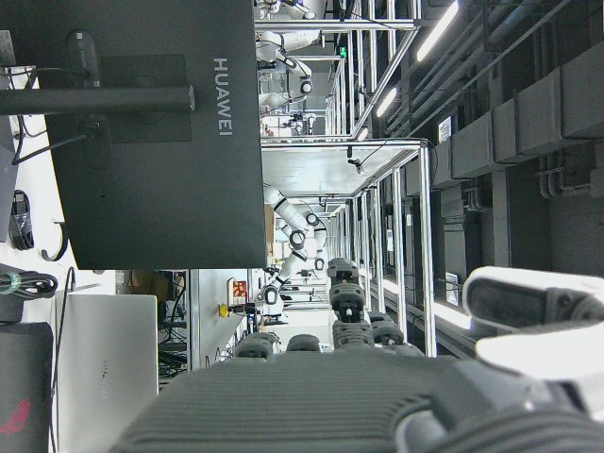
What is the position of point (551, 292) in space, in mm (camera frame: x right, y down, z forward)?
(76, 19, 133)

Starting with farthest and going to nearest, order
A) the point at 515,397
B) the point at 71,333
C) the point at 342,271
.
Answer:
the point at 71,333 > the point at 342,271 > the point at 515,397

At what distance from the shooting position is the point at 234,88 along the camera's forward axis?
0.627 metres

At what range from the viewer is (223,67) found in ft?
2.031

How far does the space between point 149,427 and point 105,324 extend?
820 mm

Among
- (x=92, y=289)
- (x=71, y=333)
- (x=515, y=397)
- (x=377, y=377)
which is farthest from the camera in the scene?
(x=92, y=289)

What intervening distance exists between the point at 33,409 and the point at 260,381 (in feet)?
2.393

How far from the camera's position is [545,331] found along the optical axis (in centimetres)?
10.4

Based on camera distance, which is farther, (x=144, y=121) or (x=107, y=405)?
(x=107, y=405)

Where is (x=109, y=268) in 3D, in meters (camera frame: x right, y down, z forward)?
(-0.317, 0.063, 0.715)

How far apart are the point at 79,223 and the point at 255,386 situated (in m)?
0.700

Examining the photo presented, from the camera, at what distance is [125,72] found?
0.624 meters

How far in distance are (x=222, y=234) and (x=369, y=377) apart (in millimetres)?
613

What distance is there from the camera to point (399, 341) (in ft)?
0.597

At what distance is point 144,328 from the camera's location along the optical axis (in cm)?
81.3

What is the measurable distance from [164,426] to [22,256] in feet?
2.454

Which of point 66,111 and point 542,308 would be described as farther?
point 66,111

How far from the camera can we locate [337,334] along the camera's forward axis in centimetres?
19.2

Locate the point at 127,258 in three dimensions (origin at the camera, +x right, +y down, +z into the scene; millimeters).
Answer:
(-285, 46, 710)

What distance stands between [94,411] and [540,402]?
90.9 cm

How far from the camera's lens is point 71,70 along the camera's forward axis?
611 millimetres

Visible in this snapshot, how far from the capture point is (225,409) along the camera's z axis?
0.267 feet

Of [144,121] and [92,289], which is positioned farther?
[92,289]
